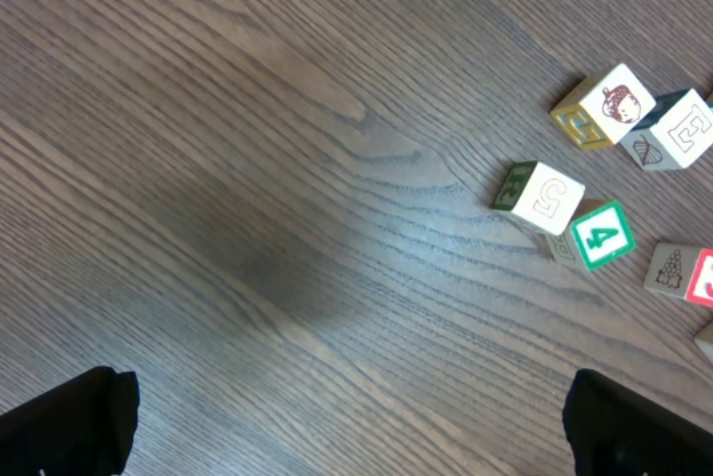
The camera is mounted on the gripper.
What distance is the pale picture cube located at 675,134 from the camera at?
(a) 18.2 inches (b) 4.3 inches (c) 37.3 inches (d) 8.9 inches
(d)
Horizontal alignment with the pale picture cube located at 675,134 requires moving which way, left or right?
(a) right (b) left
(a)
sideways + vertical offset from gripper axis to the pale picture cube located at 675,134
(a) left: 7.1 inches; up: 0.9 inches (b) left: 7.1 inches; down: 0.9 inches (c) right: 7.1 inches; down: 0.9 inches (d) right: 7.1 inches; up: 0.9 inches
(d)
